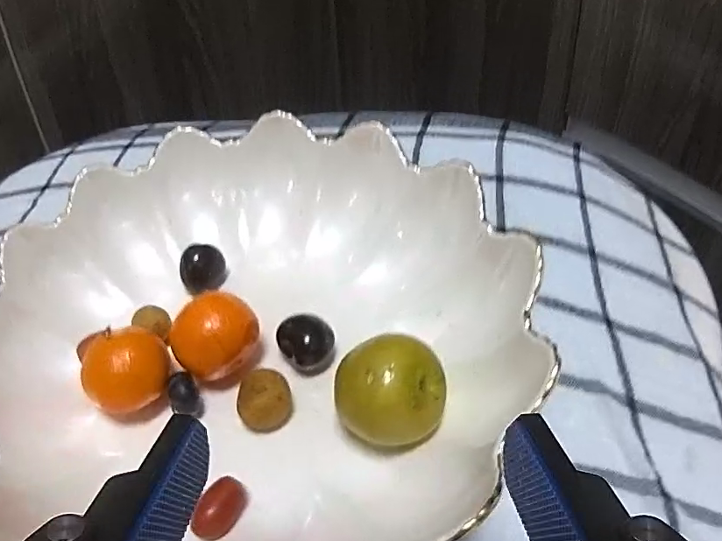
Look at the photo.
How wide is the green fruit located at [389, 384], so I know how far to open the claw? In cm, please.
about 4.7cm
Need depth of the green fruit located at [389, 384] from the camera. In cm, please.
about 21.1cm
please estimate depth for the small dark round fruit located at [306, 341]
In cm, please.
about 25.5cm
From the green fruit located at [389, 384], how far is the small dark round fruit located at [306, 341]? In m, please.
about 0.059m
